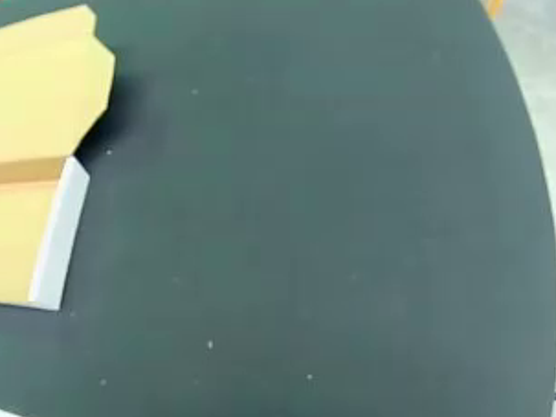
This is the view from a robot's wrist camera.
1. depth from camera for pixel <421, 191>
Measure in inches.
Approximately 13.9 inches.
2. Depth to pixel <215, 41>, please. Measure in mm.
About 433 millimeters.
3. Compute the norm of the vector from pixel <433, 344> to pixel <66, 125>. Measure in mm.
Just about 389 millimeters.
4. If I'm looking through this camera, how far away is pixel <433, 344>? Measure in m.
The depth is 0.299 meters.
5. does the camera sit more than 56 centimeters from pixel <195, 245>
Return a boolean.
false
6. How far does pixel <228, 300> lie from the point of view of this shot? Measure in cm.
Estimated at 31.1 centimeters.
